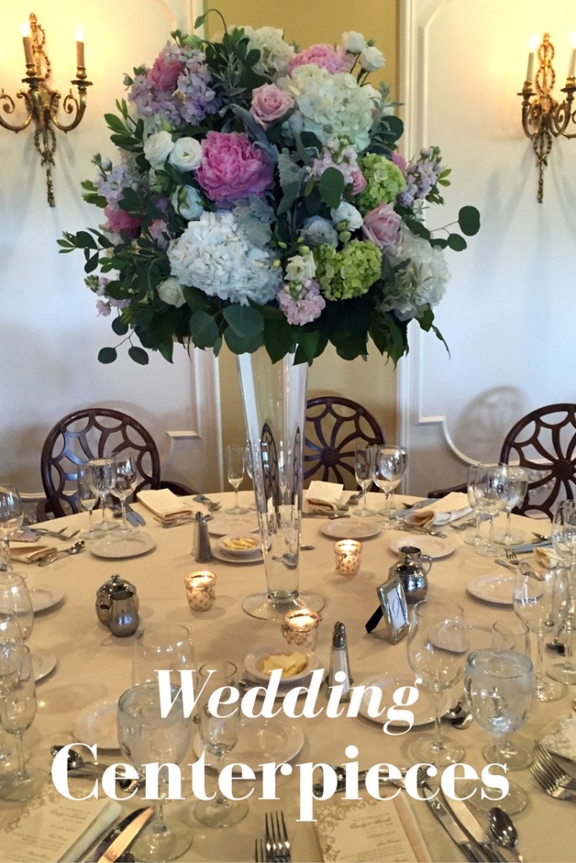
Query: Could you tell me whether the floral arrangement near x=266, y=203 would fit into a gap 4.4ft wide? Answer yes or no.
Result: yes
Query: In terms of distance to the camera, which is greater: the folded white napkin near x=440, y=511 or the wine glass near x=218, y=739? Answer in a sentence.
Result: It would be the folded white napkin.
